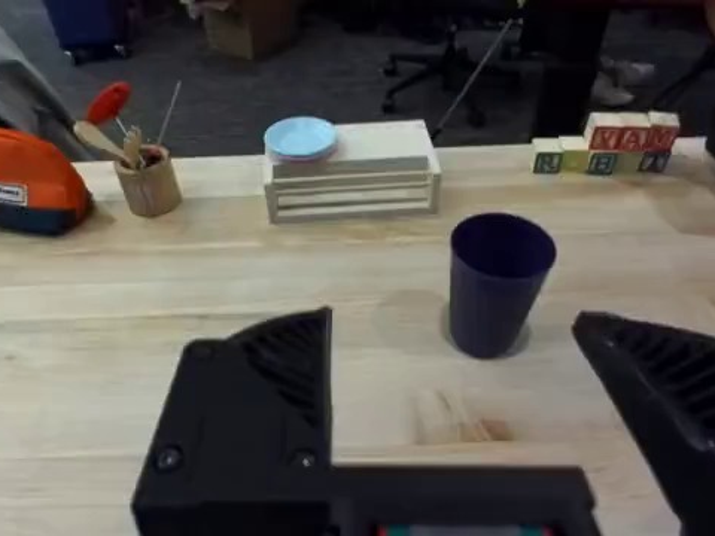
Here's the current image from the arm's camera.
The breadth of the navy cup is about 6 cm.
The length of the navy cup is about 12 cm.
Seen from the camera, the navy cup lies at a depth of 37 cm.
